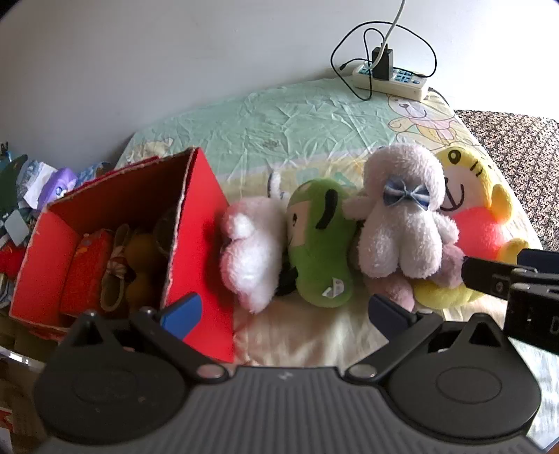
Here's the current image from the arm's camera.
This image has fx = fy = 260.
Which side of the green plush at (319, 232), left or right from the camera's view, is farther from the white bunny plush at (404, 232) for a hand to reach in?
left

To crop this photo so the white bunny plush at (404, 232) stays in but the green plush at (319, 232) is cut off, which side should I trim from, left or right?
left

